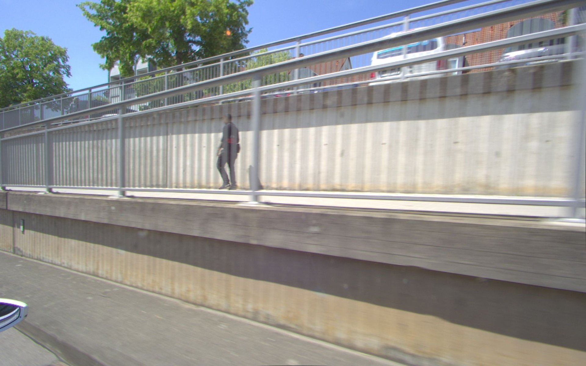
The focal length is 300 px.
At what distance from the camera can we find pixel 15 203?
19.8 feet

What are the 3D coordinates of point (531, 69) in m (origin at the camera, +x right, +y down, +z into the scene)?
(1.48, -0.71, 1.86)

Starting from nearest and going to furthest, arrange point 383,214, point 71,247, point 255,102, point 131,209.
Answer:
point 383,214 < point 255,102 < point 131,209 < point 71,247

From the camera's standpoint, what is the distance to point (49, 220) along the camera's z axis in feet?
17.7

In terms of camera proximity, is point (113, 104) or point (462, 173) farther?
point (462, 173)

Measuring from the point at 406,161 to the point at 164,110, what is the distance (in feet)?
13.8

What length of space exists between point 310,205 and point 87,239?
3.80 m

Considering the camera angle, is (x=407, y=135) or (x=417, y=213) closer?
(x=417, y=213)

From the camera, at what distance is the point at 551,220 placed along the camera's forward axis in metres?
2.10

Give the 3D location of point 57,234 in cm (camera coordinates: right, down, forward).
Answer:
(-412, 77, 524)

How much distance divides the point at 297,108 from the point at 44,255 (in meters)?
5.75

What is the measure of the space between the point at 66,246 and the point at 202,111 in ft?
12.2

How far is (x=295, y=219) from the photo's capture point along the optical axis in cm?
257

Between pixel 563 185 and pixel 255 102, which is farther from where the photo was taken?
pixel 563 185

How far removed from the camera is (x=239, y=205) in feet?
10.3

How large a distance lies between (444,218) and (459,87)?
2.88 feet

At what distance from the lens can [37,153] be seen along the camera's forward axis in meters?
5.79

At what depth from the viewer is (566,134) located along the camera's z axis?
4449 millimetres

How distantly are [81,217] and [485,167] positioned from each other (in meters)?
6.50

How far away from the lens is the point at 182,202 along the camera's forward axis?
11.2ft

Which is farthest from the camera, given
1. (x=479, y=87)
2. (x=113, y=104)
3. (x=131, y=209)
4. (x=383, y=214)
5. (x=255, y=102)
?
(x=113, y=104)

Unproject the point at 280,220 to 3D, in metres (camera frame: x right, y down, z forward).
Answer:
(-0.12, 0.27, 2.67)

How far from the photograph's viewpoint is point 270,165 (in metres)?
2.89
